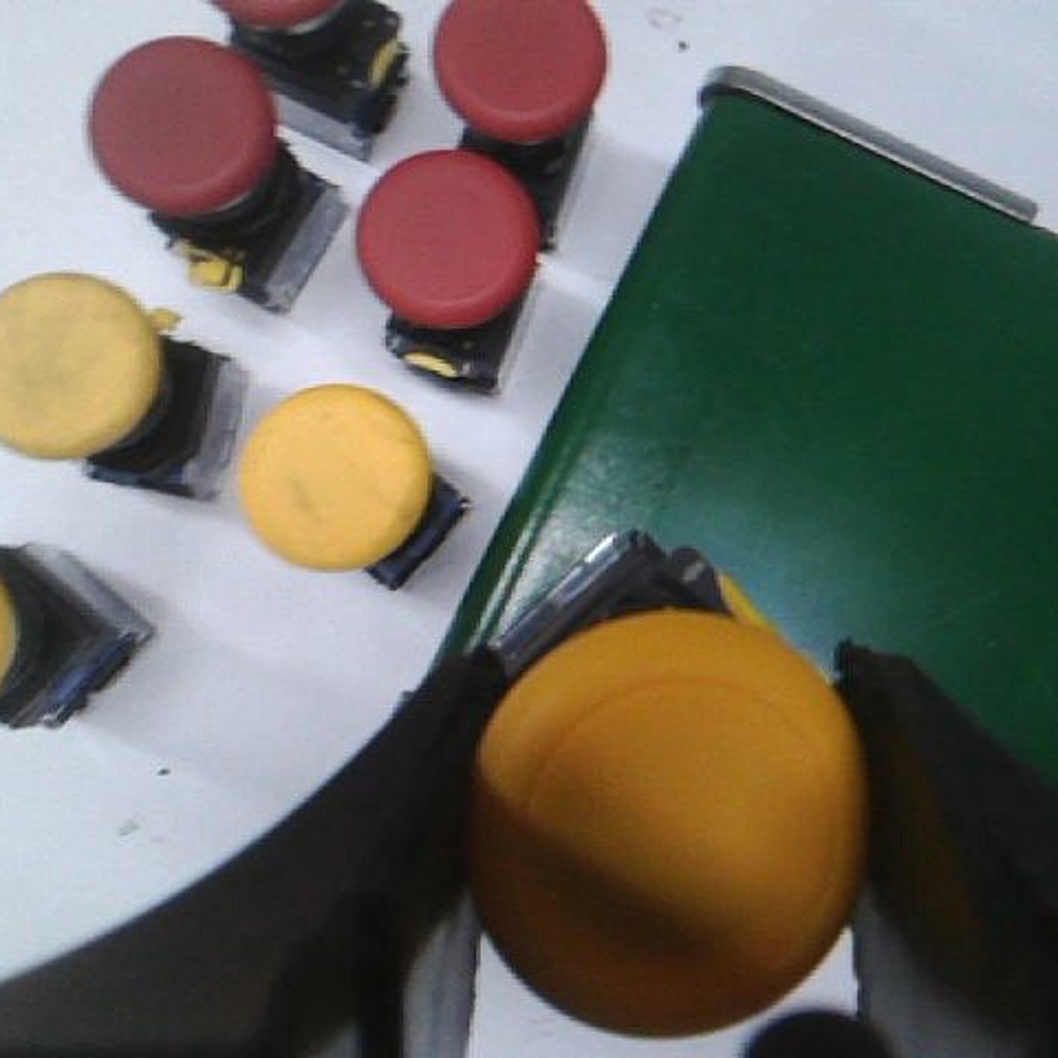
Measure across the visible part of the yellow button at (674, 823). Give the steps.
Physical span ≈ 3.8 cm
Opposite edges: (474, 812), (865, 835)
Span in pixels = √((865 - 474)² + (835 - 812)²) = 392 px
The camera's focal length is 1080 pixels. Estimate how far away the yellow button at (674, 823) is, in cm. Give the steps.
Distance = focal length × physical span / span in pixels = 1080 × 3.8 / 392 = 10.5 cm
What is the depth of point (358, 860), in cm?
7.7
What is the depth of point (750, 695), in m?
0.10
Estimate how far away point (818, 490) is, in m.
0.23
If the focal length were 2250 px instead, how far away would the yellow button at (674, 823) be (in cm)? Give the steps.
Distance = focal length × physical span / span in pixels = 2250 × 3.8 / 392 = 21.8 cm
